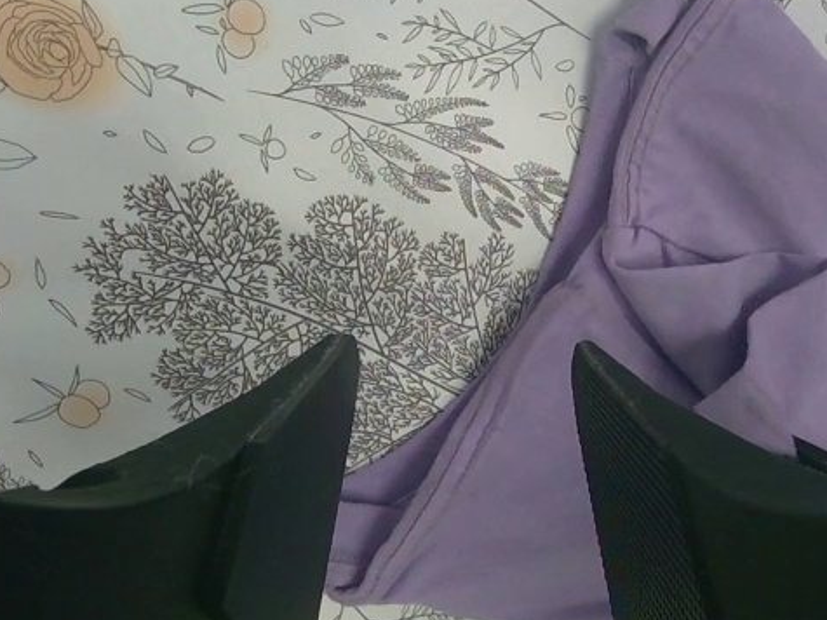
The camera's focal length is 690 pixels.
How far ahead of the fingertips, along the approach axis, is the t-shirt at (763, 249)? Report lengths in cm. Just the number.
7.7

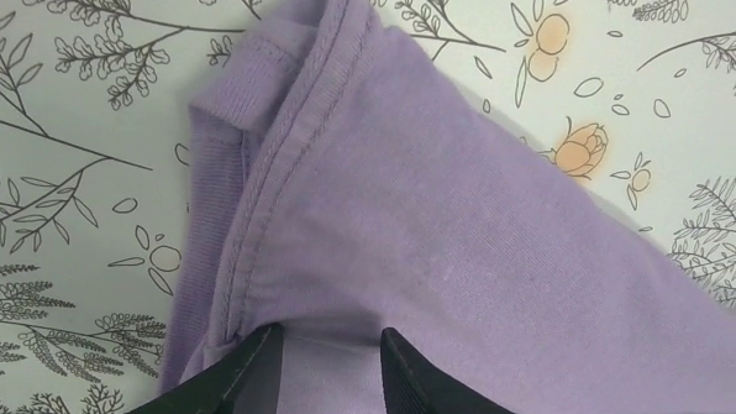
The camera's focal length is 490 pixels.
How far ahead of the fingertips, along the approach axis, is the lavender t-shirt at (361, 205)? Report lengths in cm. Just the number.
2.2

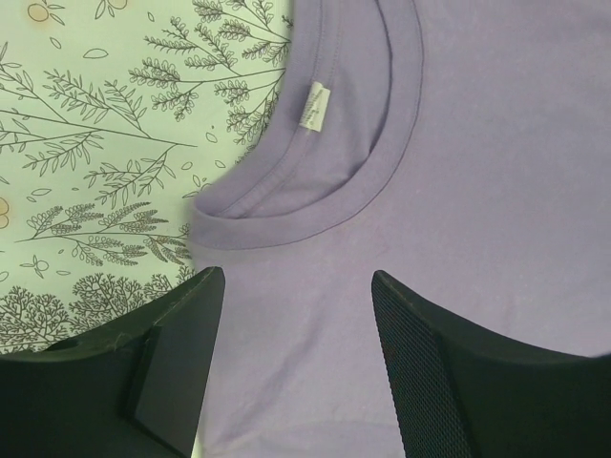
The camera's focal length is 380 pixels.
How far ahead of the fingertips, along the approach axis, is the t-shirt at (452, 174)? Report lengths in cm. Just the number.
10.8

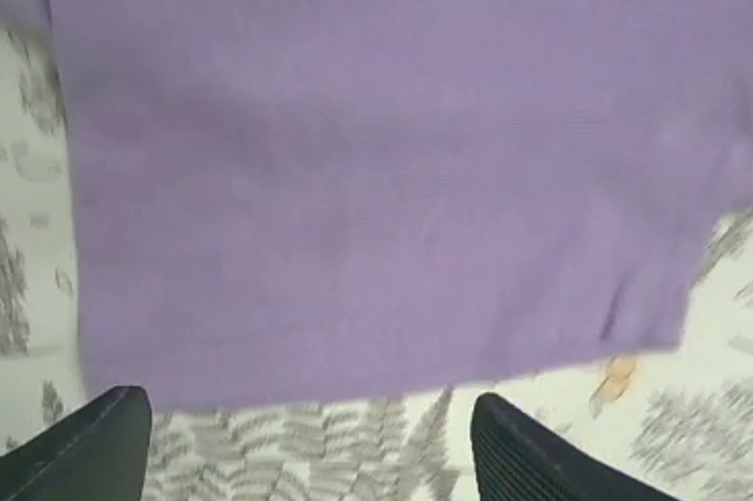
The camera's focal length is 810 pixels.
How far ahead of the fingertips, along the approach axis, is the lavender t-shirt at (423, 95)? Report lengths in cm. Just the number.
10.9

